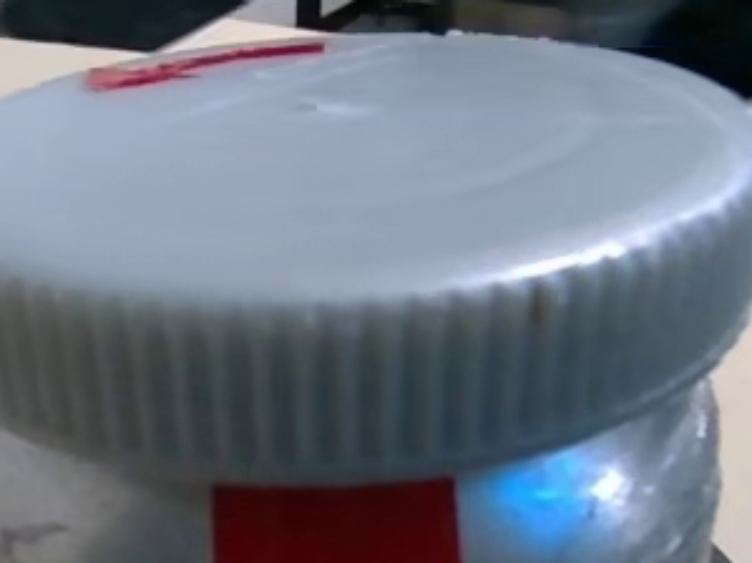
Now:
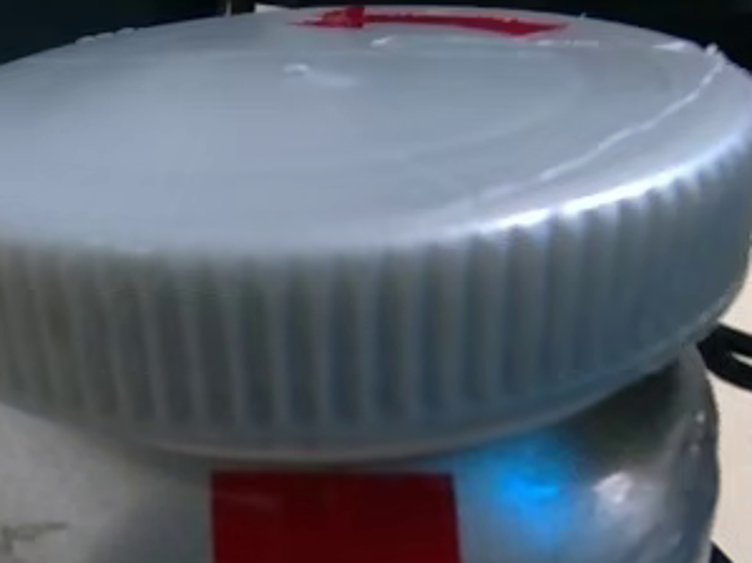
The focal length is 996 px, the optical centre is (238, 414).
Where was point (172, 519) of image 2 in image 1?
moved
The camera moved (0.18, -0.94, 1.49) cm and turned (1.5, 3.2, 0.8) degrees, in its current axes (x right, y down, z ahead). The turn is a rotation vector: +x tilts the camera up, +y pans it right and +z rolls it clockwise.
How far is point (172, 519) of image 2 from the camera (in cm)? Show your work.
Match in image 1: it moved, so can't triangulate
Depth by eye ≈ 6.3 cm
